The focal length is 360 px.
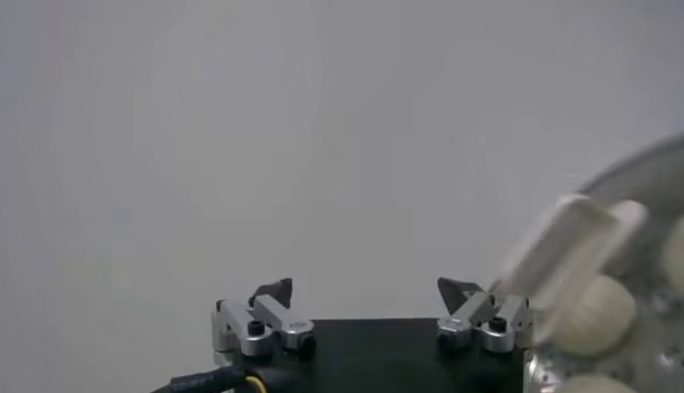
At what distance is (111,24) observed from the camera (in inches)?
21.51

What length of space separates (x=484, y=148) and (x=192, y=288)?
18.50 inches

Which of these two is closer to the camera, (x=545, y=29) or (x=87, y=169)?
(x=545, y=29)

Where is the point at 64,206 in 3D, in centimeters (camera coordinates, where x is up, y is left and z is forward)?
(-1.5, 42.7, 56.0)

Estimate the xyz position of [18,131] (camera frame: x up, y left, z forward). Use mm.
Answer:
(99, 493, 556)

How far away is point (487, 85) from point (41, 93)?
26.04 inches

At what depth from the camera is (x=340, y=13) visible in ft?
1.756

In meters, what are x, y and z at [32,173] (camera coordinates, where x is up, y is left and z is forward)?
(0.035, 0.472, 0.556)

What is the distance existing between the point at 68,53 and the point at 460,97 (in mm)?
585

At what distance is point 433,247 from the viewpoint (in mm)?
505

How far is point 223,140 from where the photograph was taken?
0.544m

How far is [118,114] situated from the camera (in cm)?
55.3

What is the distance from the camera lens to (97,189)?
1.827ft

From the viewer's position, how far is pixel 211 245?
0.541 meters

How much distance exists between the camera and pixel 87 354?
560 mm

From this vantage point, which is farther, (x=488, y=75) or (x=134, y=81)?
(x=134, y=81)

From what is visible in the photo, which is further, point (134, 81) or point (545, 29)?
point (134, 81)

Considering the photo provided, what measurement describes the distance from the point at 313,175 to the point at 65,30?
0.431m

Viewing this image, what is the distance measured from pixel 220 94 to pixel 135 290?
0.323 meters

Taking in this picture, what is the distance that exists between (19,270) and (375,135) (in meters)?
0.588

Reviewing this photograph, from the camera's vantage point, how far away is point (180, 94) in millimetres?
549
